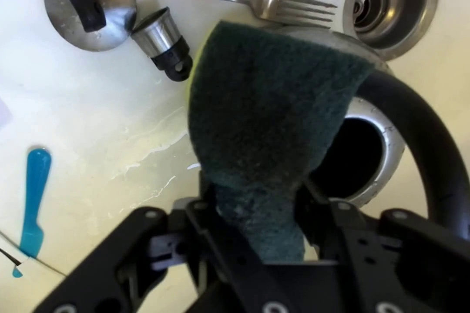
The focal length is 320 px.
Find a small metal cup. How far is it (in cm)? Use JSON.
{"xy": [160, 39], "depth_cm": 27.3}
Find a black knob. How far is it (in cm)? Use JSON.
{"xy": [90, 16], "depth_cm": 24.2}
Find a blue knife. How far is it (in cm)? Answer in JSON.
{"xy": [37, 200], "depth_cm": 34.7}
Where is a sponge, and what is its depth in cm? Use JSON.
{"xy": [269, 104], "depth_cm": 12.0}
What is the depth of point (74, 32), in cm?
27.9
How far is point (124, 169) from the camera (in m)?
0.353
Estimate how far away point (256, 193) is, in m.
0.134
